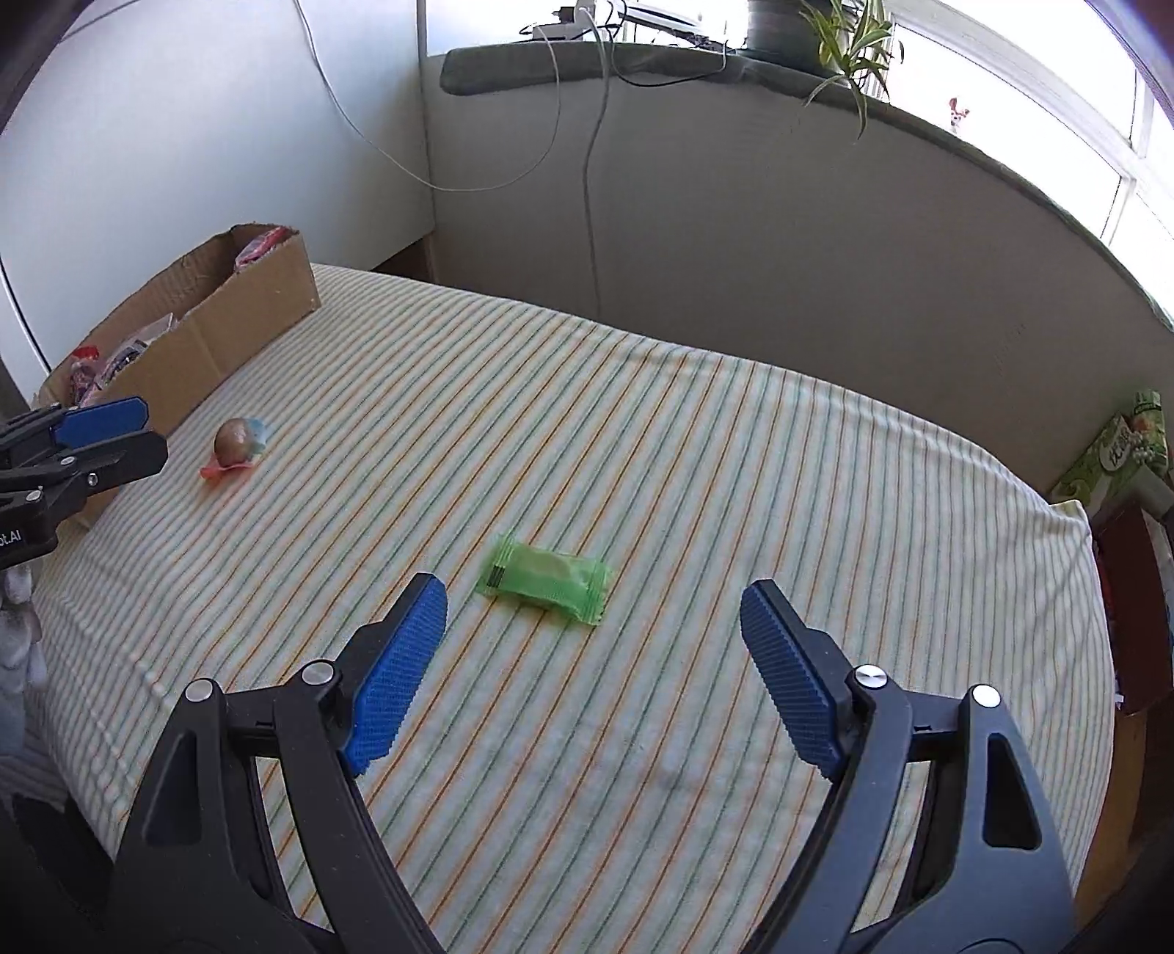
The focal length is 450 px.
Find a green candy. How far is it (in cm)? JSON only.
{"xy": [543, 576], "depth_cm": 16.0}
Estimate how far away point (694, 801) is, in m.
0.111
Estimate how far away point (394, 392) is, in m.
0.224
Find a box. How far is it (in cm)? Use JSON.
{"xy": [219, 329], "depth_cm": 20.9}
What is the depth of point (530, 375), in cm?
23.4
